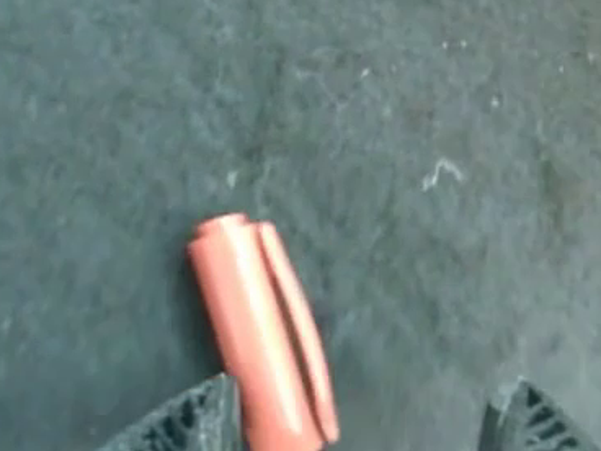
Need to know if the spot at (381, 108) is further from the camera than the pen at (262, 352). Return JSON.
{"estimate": true}
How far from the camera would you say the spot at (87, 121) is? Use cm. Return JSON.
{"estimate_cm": 13.2}
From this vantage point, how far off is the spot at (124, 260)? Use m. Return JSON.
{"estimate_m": 0.130}
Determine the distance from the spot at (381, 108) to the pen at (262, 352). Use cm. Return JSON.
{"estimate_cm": 5.5}
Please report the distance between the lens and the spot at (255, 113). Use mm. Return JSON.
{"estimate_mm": 141}
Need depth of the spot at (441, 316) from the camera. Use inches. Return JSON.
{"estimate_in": 5.8}
